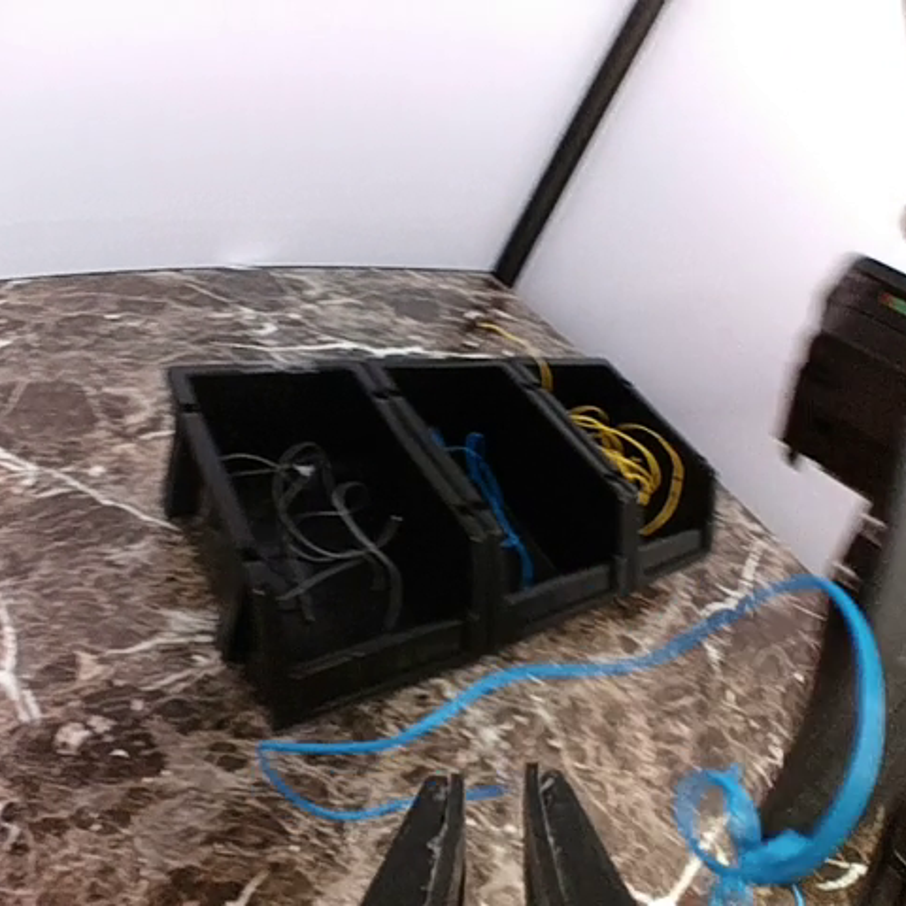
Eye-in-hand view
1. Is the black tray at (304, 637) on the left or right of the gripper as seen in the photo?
left
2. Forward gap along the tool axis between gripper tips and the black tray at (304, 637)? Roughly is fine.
185 mm
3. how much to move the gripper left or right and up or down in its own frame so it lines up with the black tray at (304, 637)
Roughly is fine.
left by 92 mm; down by 123 mm
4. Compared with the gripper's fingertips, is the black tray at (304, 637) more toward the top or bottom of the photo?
top
